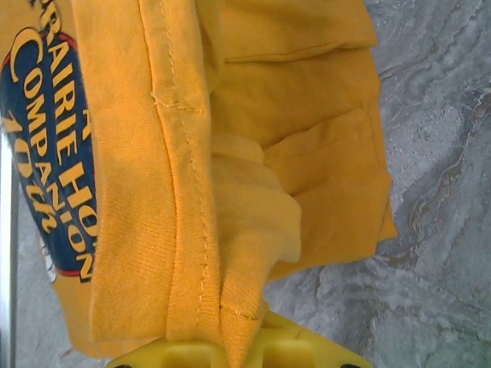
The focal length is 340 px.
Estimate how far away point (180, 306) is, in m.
0.07
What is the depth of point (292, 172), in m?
0.29
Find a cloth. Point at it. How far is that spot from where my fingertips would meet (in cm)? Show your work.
Where the fingertips would meet: pixel (235, 328), depth: about 9.3 cm
Cloth: pixel (229, 124), depth: about 29.1 cm
Forward = object depth - fingertip depth = 29.1 - 9.3 = 19.8 cm
Right of the fingertips: about -0.3 cm
Down from the fingertips: about -10.3 cm
Total distance = sqrt(forward^2 + right^2 + down^2) = sqrt(19.8^2 + (-0.3)^2 + (-10.3)^2) = 22.3 cm
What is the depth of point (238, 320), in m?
0.07
